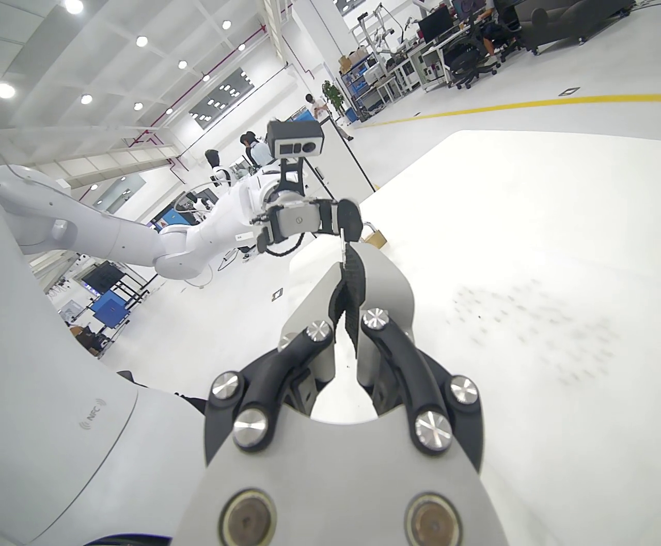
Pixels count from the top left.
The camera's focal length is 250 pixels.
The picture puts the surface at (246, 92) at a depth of 5.94 meters.
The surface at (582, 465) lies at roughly 0.14 meters from the camera.
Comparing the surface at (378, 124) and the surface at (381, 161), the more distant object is the surface at (378, 124).
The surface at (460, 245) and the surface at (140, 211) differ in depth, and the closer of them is the surface at (460, 245).
